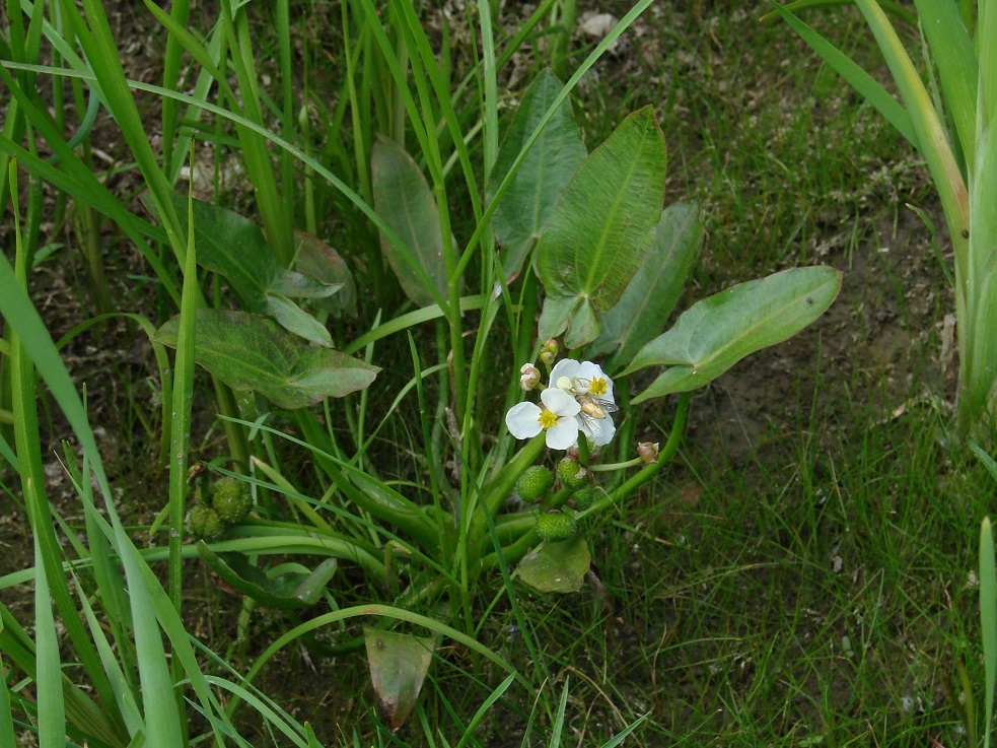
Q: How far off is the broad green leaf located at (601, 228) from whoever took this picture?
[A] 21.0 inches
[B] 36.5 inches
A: A
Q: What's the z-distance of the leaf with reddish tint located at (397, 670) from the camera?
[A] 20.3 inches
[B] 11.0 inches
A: A
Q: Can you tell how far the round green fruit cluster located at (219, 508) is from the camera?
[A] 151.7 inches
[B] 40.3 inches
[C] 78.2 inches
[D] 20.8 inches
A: D
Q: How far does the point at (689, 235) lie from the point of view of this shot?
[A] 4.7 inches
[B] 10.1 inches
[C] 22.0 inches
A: C
